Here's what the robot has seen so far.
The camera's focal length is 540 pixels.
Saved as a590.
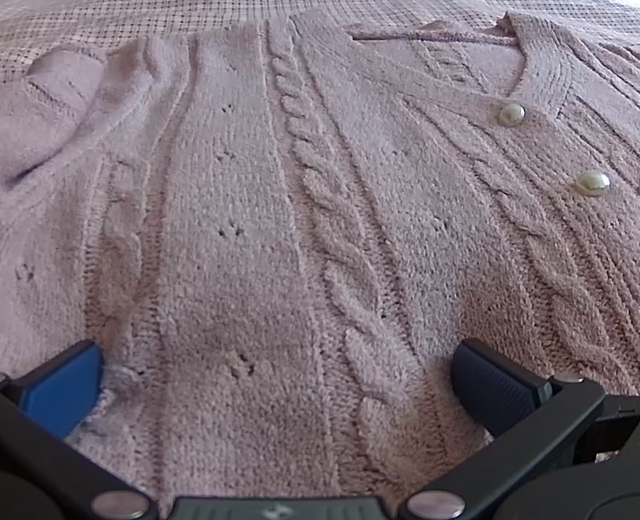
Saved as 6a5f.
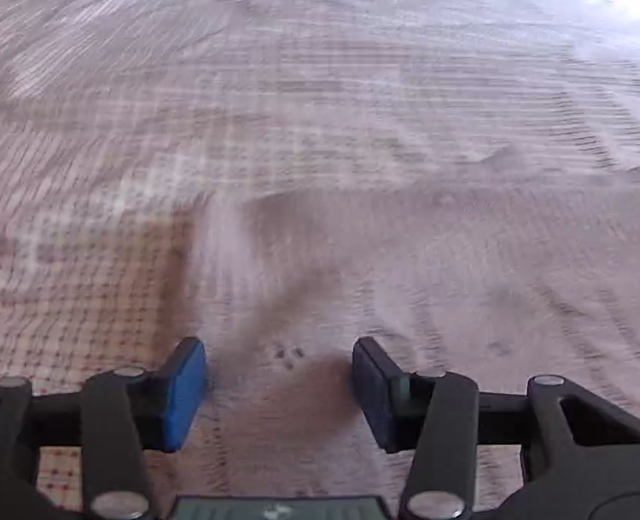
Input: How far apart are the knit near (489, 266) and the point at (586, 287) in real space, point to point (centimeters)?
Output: The distance of the knit near (489, 266) from the point at (586, 287) is about 4.7 cm.
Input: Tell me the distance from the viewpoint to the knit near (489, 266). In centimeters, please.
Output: Looking through the camera, the knit near (489, 266) is about 23.0 cm away.
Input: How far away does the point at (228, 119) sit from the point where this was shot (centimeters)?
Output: From the look of it, the point at (228, 119) is 32.2 cm from the camera.
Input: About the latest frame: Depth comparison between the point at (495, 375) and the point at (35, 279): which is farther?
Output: Seen from the camera, of the point at (495, 375) and the point at (35, 279) the further one is the point at (35, 279).
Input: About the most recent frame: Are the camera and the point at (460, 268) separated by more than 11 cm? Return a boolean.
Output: True
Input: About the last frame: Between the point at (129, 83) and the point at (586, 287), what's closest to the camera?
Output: When the point at (129, 83) and the point at (586, 287) are compared by distance to the camera, the closer is the point at (586, 287).
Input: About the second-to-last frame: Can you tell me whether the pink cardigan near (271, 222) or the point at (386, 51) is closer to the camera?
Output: Between the pink cardigan near (271, 222) and the point at (386, 51), the one more in the foreground is the pink cardigan near (271, 222).
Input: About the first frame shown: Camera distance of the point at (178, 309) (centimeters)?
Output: From where the picture was taken, the point at (178, 309) is about 14.8 cm away.
